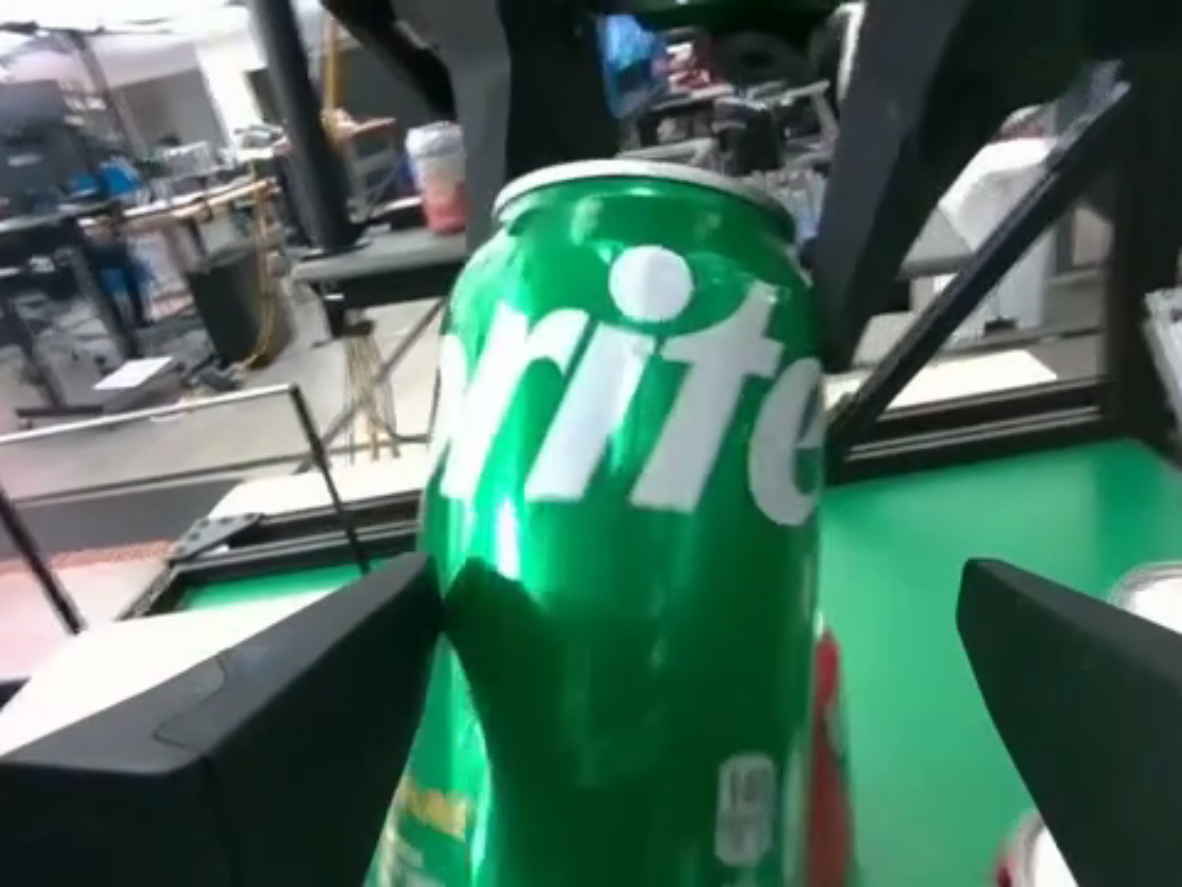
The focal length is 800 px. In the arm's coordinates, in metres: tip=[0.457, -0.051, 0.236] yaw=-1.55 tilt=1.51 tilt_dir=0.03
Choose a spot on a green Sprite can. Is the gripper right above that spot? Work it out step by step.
Green Sprite can: pixel (609, 772)
Going straight down, the gripper lands at: (703, 590)
Error right in the picture ~ -0.014 m
Error up in the picture ~ -0.018 m
Picture right, in the arm's axes = (cos(yaw), sin(yaw)) = (cos(-1.55), sin(-1.55)) = (0.021, -1.000)
Picture up, in the arm's axes = (-sin(yaw), cos(yaw)) = (1.000, 0.021)
Move = error right * picture right + error up * picture up = -0.014 * (0.021, -1.000) + (-0.018) * (1.000, 0.021) = (-0.018, 0.014) m
Target = tip + move = (0.457, -0.051) + (-0.018, 0.014) = (0.439, -0.037) m
Length of the move = sqrt((-0.018)**2 + 0.014**2) = 0.023 m
Lined up (within 0.02 m)? 0.023 >= 0.02, so no
